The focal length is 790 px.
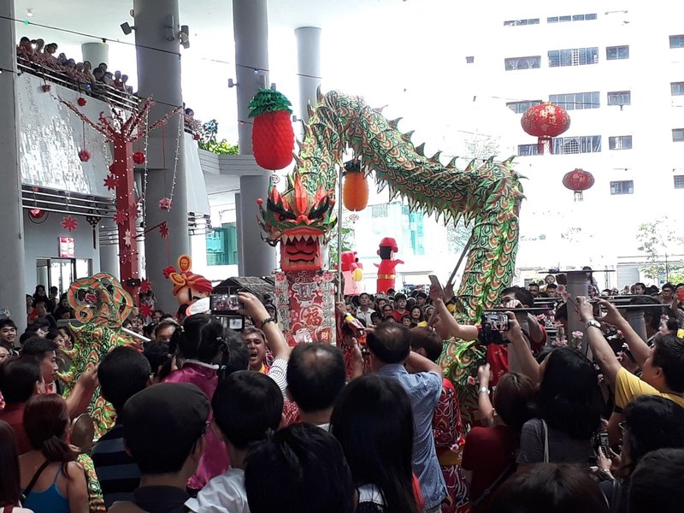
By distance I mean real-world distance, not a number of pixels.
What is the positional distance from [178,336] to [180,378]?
0.98 feet

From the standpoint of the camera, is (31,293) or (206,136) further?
(206,136)

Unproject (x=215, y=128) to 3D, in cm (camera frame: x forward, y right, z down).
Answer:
(1748, -283, -285)

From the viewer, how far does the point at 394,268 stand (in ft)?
47.1

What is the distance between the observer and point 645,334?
11.9 ft

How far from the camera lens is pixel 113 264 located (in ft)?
58.7

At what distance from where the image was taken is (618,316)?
3051mm

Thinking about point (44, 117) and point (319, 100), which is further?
point (44, 117)

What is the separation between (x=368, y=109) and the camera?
7152 millimetres

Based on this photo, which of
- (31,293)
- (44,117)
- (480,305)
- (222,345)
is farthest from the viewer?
(31,293)

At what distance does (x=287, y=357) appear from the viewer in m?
2.83

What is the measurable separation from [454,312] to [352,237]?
40.8 ft

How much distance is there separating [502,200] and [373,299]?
4825 millimetres

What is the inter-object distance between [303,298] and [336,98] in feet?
6.98

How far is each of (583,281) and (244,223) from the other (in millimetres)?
11366

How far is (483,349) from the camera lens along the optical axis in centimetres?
533

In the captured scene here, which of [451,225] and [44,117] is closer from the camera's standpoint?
[44,117]

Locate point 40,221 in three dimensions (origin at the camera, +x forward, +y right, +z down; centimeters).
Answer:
(1323, -508, -60)

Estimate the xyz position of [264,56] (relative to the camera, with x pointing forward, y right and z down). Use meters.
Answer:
(13.95, -1.37, -3.54)

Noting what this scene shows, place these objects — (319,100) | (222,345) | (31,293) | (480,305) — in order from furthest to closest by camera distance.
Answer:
1. (31,293)
2. (319,100)
3. (480,305)
4. (222,345)

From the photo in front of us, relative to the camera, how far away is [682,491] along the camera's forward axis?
1.38 meters

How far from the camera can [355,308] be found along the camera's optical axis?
385 inches

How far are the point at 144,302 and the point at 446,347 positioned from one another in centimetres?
551
